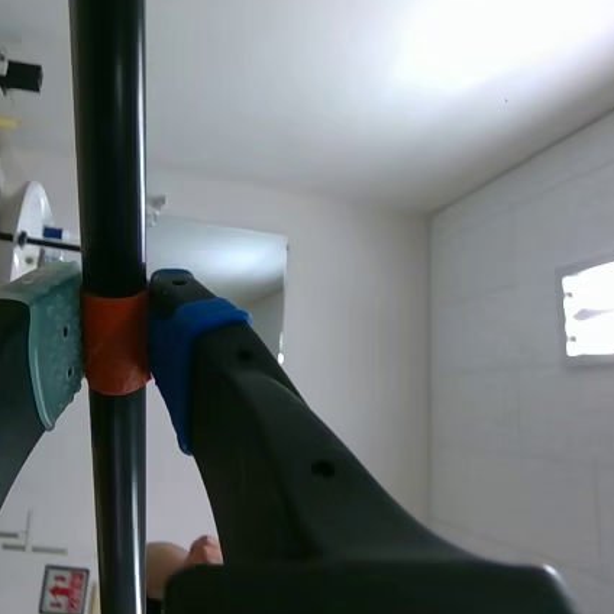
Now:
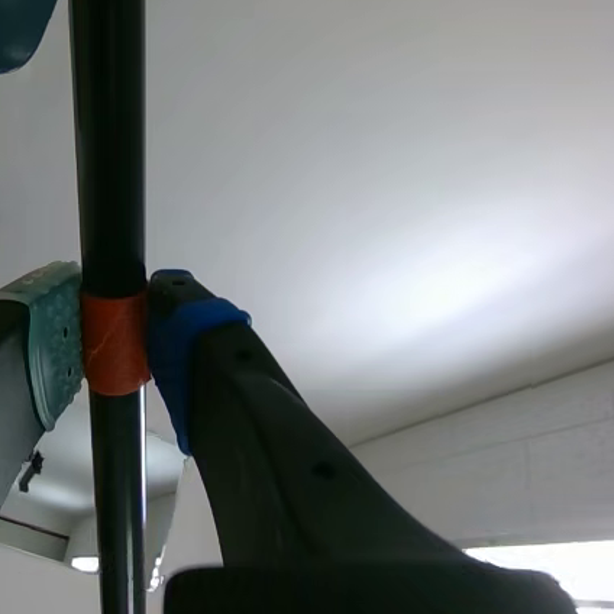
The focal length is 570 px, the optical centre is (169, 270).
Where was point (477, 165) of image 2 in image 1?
out of view
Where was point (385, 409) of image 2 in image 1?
[491, 150]
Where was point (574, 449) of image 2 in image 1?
out of view
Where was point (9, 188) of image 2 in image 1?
out of view
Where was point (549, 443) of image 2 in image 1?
out of view
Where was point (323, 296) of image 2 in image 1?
[404, 31]
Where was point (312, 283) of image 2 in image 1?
[389, 19]
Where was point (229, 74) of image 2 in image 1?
out of view
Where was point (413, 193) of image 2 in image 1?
out of view
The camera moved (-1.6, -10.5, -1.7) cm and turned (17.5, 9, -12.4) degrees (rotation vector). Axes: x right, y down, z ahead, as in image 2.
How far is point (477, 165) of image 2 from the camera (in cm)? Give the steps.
Same point in image 1: out of view, so can't triangulate
Depth by eye: about 122.1 cm
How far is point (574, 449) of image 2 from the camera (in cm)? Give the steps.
Same point in image 1: out of view, so can't triangulate
Depth by eye: about 155.4 cm
